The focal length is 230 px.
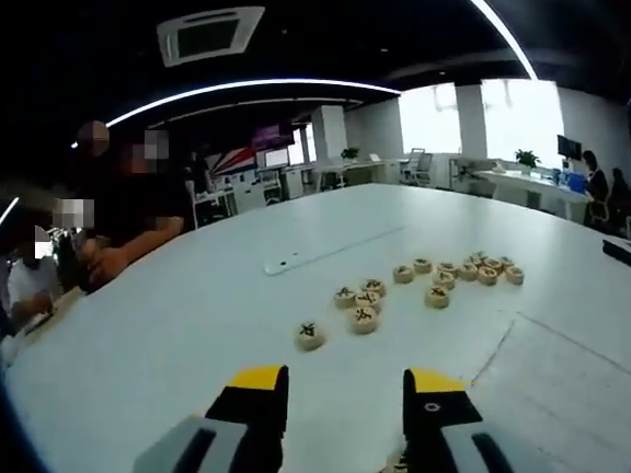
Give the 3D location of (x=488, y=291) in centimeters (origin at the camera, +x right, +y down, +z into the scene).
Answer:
(19.6, 5.8, 20.5)

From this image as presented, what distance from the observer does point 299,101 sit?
5.283 meters

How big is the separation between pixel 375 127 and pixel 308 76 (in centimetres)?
270.2

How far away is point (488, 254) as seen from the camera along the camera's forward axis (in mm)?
283

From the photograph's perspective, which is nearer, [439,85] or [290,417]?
[290,417]

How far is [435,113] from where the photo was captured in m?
4.053

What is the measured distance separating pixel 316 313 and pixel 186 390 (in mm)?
155

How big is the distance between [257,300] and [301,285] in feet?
0.198

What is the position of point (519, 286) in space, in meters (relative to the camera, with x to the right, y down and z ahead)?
(0.248, 0.053, 0.195)

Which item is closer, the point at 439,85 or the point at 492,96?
the point at 492,96

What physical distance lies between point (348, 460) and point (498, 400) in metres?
0.110

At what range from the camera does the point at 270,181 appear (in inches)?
161.81

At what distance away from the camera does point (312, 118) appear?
19.800 ft

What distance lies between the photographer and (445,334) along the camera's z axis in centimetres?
16.8

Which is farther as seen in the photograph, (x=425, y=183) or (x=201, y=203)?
(x=425, y=183)

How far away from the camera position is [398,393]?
0.126 metres

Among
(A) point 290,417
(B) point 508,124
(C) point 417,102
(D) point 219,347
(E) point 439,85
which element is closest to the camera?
(A) point 290,417

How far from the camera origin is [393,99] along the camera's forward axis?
4858 millimetres

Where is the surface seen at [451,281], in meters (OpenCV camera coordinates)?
(0.153, 0.048, 0.225)

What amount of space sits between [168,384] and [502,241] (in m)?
0.523

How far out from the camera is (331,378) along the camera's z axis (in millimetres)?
152

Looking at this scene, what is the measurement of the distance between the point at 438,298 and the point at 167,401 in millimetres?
281

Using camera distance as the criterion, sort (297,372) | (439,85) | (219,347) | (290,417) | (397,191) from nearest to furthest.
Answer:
(290,417)
(297,372)
(219,347)
(397,191)
(439,85)
